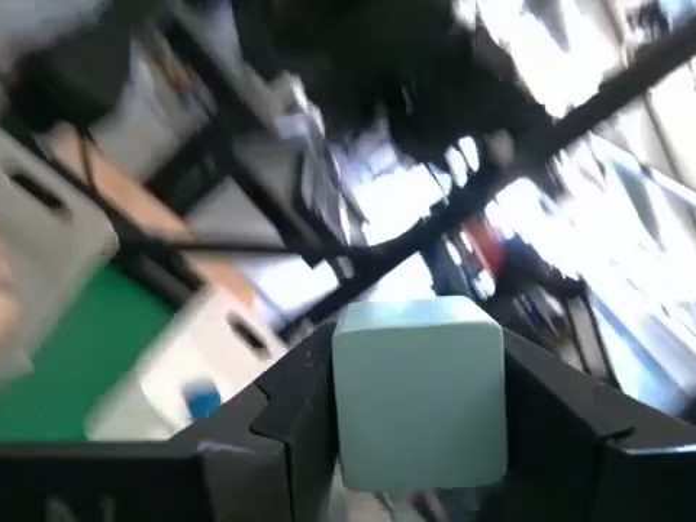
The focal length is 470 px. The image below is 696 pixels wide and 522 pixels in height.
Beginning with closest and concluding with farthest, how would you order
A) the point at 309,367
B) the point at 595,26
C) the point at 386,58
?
the point at 309,367
the point at 386,58
the point at 595,26

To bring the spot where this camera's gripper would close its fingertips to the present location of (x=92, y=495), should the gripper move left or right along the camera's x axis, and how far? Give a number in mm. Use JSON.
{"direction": "left", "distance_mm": 34}

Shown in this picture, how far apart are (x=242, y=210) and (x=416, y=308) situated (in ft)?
2.781

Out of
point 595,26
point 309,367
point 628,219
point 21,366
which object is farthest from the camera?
point 628,219

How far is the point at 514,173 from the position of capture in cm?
49.5

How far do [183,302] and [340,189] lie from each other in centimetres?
75.2

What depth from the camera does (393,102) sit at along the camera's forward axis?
0.202 metres

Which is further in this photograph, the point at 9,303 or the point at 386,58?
the point at 9,303

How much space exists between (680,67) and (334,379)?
0.545 meters

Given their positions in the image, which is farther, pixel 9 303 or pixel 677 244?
pixel 677 244

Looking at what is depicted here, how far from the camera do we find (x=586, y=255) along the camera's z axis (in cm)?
388.1

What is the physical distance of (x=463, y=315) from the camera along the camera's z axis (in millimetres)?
87

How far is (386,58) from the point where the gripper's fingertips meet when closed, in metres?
0.132

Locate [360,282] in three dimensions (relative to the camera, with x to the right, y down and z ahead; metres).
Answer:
(0.015, 0.025, 0.551)

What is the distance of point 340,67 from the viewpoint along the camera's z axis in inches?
7.67

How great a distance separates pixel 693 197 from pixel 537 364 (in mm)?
4325

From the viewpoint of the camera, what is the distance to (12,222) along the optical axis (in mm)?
408

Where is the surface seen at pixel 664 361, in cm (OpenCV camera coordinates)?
(245.3, 78.1, 352.1)

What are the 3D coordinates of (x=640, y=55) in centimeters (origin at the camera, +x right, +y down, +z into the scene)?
(29.1, -20.5, 45.7)

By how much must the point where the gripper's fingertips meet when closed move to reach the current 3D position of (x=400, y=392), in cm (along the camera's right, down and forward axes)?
(-0.4, 0.3, -2.6)

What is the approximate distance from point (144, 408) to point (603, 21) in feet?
12.949

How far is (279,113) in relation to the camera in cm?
94.0

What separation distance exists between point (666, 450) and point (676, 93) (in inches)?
175.65

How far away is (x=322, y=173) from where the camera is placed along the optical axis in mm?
1159

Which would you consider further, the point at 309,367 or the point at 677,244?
the point at 677,244

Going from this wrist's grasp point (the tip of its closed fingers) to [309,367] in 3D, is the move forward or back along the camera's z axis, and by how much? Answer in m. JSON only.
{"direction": "back", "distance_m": 0.030}

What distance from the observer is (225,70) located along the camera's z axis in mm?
853
